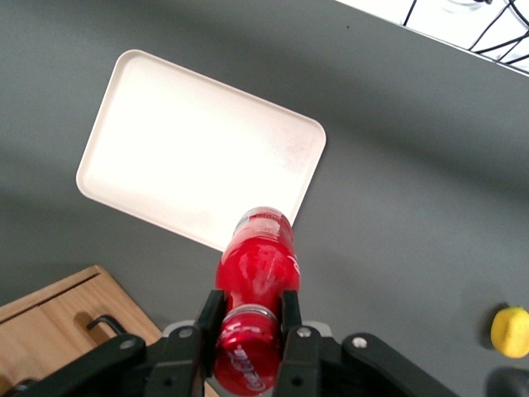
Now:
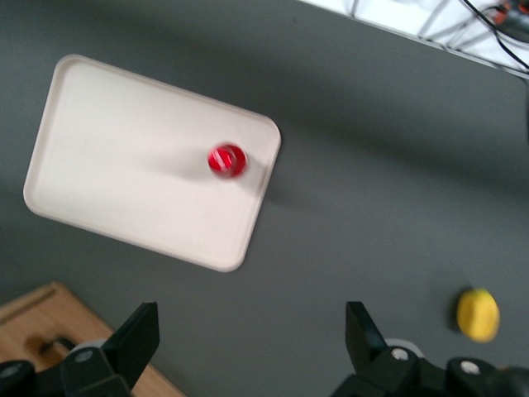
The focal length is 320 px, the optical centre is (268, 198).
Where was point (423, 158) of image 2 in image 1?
[466, 170]
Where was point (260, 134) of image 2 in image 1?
[306, 136]
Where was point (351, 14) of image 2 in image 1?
[404, 23]
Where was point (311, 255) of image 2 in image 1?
[346, 258]
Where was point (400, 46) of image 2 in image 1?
[451, 58]
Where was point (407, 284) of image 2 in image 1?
[441, 295]
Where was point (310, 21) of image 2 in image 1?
[363, 29]
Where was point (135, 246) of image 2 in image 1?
[176, 236]
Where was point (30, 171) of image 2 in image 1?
[84, 156]
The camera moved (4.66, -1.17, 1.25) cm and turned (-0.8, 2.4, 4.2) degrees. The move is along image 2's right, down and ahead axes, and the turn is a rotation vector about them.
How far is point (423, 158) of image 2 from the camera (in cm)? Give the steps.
Match in image 1: (466, 170)
Lens distortion: small
Without the rotation = (466, 170) rotated by (0.8, -2.4, -4.2) degrees = (446, 153)
Parallax in x = 446 - 423 = 23 px
Pixels from centre = 446 - 268 = 178 px
Depth = (focal length * move right - pixels from centre * move ahead) / parallax = (320 * 4.66 - 178 * 1.25) / 23 = (1491.2 - 222.5) / 23 = 1268.7 / 23 = 55.2 cm
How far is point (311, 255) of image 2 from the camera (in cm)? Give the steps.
Match in image 1: (346, 258)
Lens distortion: small
Without the rotation = (346, 258) rotated by (0.8, -2.4, -4.2) degrees = (336, 248)
Parallax in x = 336 - 311 = 25 px
Pixels from centre = 336 - 268 = 68 px
Depth = (focal length * move right - pixels from centre * move ahead) / parallax = (320 * 4.66 - 68 * 1.25) / 25 = (1491.2 - 85) / 25 = 1406.2 / 25 = 56.2 cm
